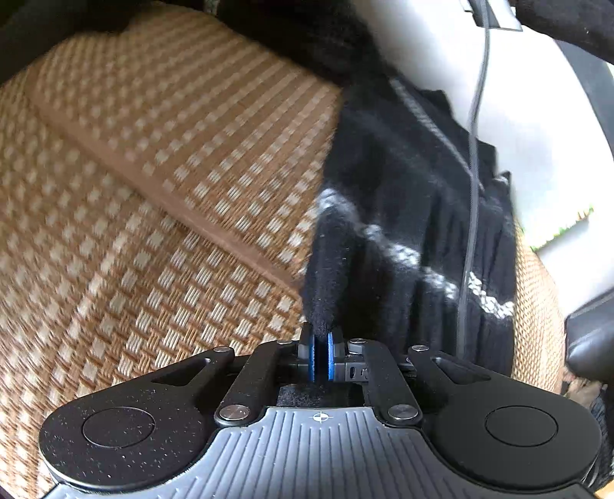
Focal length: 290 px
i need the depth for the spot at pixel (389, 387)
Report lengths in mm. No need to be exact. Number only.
69

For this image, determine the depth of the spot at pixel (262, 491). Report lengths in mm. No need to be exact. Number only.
38

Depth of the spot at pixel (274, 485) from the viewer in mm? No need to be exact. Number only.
40

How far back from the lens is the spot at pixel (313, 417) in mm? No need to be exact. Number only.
59

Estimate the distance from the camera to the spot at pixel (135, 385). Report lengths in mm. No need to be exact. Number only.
63

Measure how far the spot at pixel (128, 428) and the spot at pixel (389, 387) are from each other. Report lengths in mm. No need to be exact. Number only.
67

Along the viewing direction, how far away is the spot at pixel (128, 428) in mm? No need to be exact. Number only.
47

